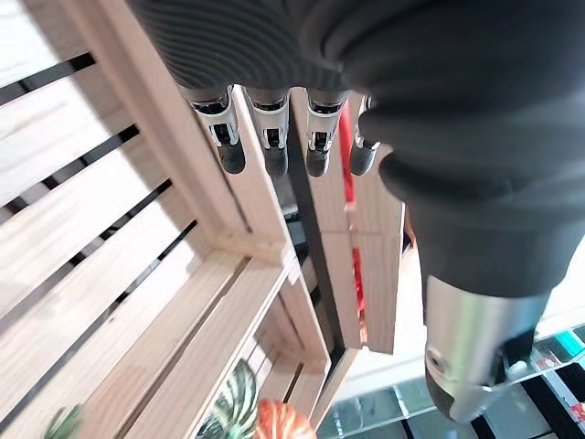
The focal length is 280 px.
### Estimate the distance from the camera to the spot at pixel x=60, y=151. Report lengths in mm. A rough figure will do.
approximately 280 mm

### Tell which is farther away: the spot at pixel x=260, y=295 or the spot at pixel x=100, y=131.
the spot at pixel x=260, y=295

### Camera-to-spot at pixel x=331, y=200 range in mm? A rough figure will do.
approximately 429 mm

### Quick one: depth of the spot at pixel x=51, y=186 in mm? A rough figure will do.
approximately 279 mm

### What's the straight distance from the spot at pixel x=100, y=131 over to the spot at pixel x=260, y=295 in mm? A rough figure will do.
approximately 273 mm

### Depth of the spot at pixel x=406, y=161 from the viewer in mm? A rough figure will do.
approximately 66 mm

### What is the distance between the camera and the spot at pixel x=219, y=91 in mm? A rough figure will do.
approximately 92 mm

